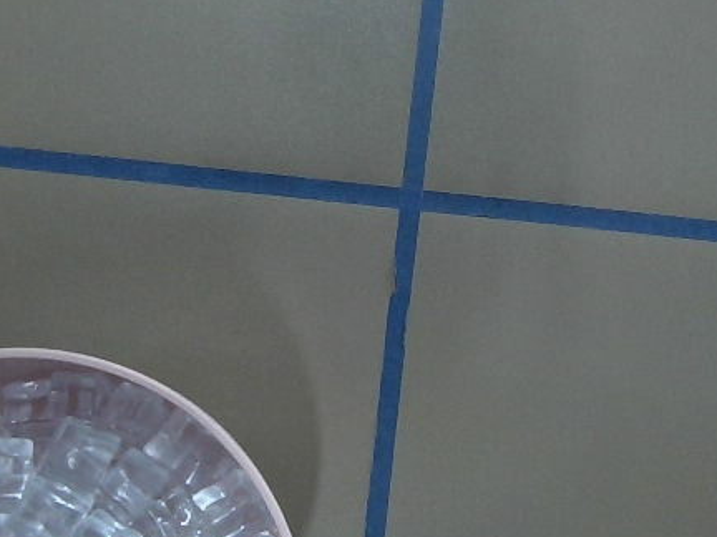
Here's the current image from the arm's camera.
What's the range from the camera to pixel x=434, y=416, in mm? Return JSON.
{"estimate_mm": 366}
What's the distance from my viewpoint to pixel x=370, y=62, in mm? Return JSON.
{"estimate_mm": 370}
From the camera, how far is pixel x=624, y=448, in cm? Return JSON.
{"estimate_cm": 36.8}
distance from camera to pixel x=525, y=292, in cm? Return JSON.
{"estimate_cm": 36.9}
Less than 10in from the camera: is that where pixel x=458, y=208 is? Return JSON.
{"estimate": false}
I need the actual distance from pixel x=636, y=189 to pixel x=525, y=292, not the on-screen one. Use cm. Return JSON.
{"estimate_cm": 7.3}
